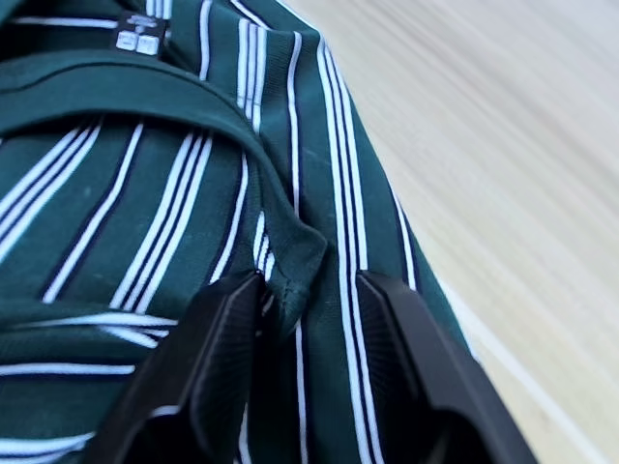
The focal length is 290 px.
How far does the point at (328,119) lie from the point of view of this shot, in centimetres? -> It's roughly 12.2 centimetres from the lens.
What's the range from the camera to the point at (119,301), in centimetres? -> 8.7 centimetres or so.
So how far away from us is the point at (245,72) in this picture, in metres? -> Close to 0.125 metres.
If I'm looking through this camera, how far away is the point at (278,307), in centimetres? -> Around 9.3 centimetres.
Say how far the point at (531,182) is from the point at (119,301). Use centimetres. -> Roughly 18.0 centimetres in a straight line.
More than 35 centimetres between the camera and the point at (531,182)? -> No
